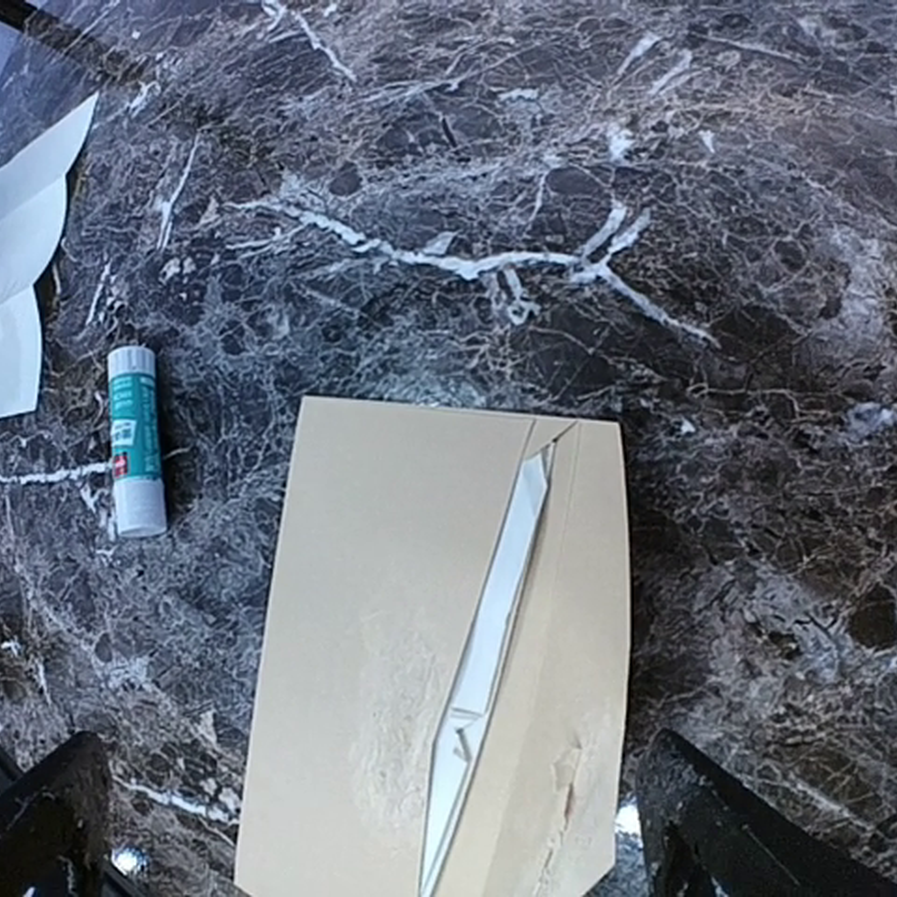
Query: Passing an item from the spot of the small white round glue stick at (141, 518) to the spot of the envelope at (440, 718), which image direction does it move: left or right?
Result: right
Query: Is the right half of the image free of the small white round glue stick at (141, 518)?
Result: yes
